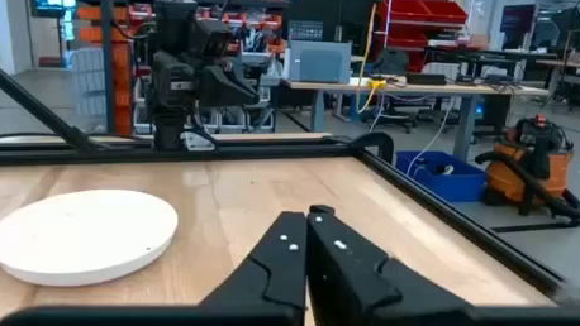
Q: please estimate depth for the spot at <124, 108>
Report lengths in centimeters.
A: 260 cm
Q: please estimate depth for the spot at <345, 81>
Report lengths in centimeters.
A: 236 cm
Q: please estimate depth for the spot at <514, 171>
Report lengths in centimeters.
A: 240 cm
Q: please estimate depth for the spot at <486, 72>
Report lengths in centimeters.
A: 326 cm
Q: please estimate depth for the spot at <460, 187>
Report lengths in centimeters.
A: 252 cm
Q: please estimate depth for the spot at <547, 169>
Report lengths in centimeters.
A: 238 cm
